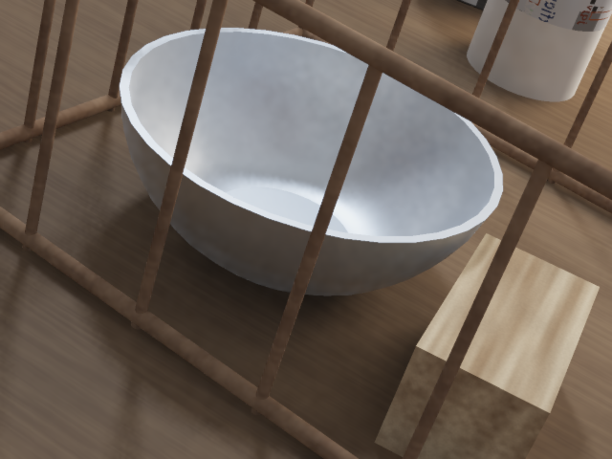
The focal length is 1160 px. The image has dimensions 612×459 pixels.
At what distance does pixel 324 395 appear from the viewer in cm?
35.4

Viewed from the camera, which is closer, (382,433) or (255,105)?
(382,433)

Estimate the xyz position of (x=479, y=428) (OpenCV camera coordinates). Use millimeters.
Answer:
(49, 56, 326)

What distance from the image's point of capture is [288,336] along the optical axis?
322 mm

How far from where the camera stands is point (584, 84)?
2.027 ft

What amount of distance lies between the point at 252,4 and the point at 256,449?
0.31 meters

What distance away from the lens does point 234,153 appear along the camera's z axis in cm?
43.8

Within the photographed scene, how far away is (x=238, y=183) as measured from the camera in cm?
43.2

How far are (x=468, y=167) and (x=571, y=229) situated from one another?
0.289 feet

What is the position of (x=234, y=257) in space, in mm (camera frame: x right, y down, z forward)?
(-22, 9, 357)

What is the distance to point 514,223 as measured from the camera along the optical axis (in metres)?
0.27

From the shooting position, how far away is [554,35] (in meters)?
0.56

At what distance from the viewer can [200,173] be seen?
425 mm

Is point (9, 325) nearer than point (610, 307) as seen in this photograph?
Yes

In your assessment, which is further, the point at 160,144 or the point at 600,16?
the point at 600,16

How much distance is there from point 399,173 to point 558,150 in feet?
0.60

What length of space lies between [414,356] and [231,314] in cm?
7.4

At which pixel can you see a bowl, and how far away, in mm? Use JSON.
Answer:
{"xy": [290, 158], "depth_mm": 446}
